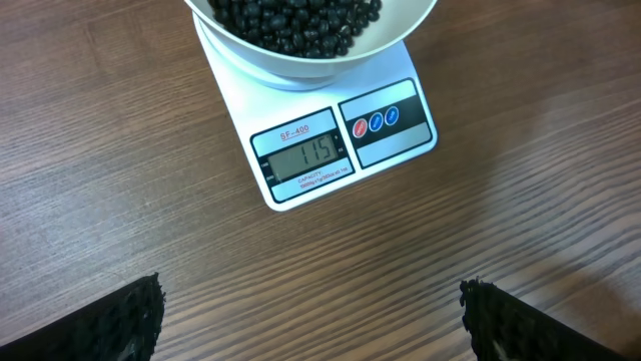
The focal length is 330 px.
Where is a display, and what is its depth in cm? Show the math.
Position in the image: (312, 153)
Opposite edges: (272, 169), (333, 145)
Span in pixels = √((333 - 272)² + (169 - 145)²) = 66 px
Actual span ≈ 5.0 cm
Depth = focal length × actual span / span in pixels = 330 × 5.0 / 66 = 25.0 cm
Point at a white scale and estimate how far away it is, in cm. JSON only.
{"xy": [328, 134], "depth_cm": 25.3}
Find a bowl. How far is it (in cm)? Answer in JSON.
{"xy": [263, 59], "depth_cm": 17.6}
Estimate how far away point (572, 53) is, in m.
0.318
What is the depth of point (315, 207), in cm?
26.8
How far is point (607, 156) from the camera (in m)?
0.316
